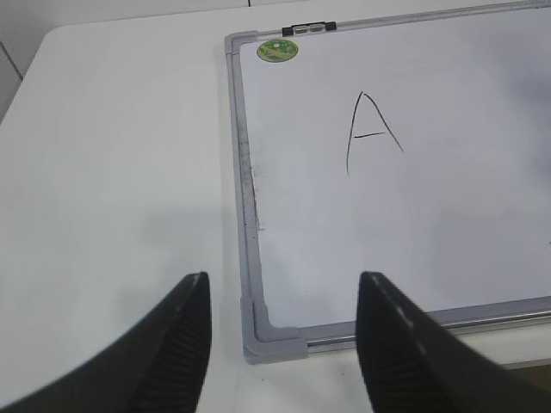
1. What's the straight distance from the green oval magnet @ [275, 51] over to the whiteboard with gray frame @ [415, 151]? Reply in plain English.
Measured point to point, the green oval magnet @ [275, 51] and the whiteboard with gray frame @ [415, 151] are 9.7 inches apart.
